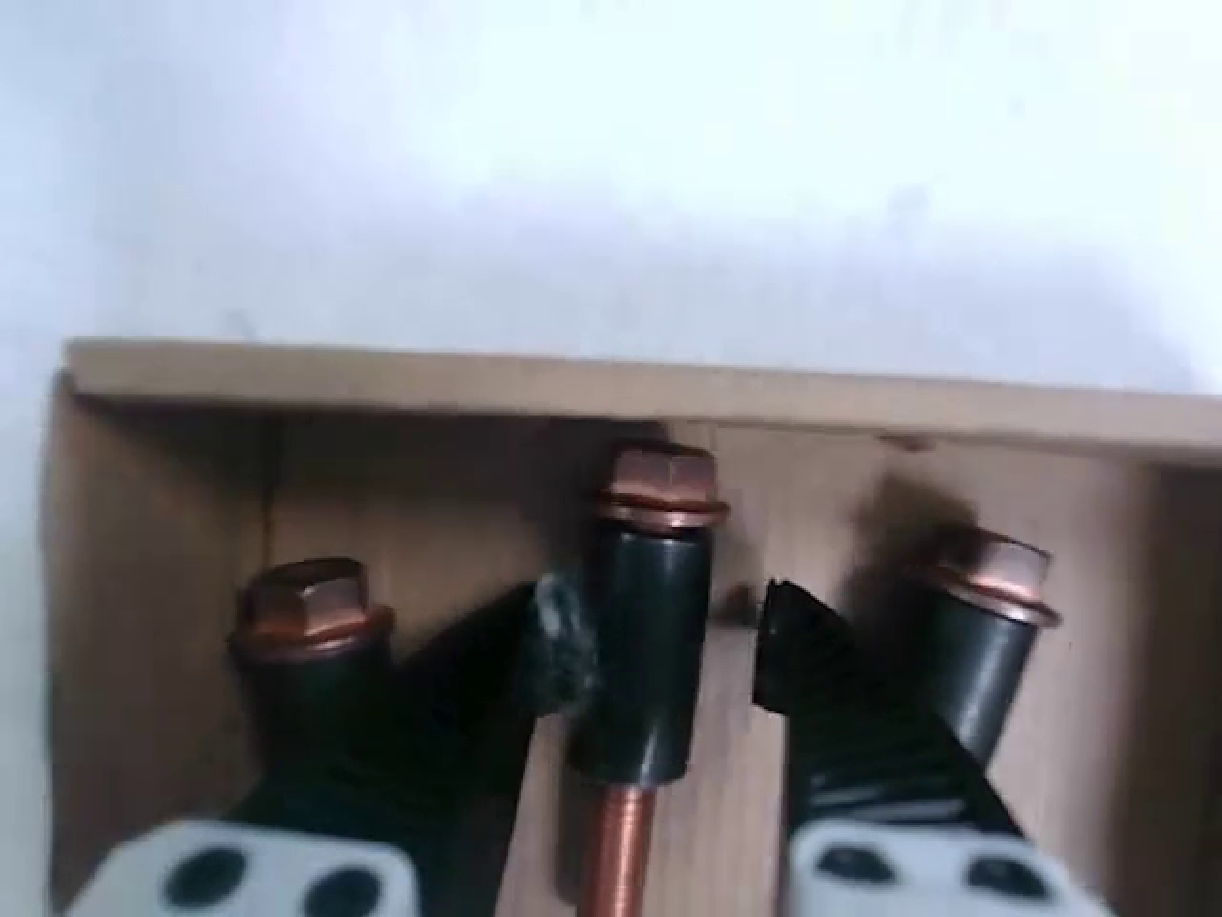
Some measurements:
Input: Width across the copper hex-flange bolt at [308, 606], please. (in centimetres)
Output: 1.8 centimetres
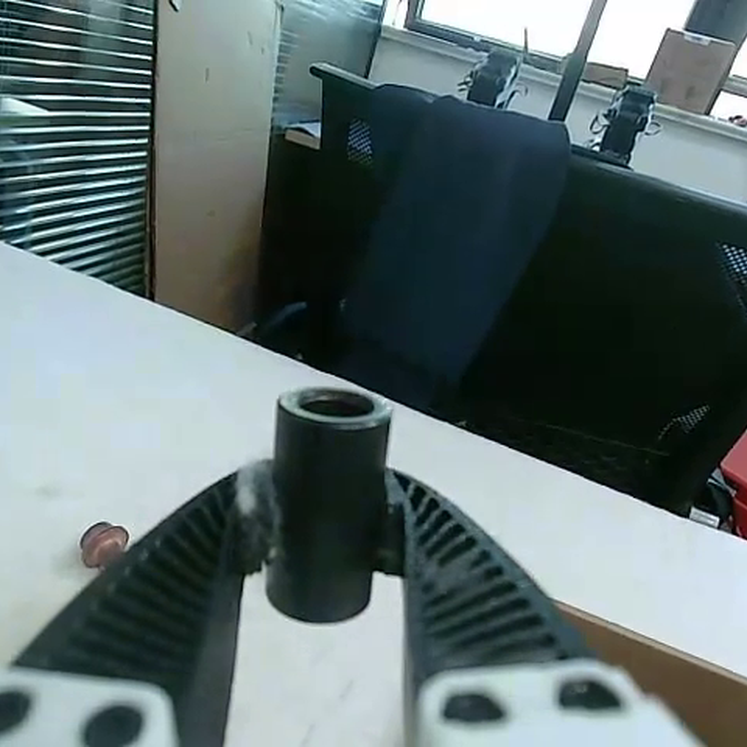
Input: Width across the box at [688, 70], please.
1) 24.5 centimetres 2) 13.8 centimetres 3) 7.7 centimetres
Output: 1
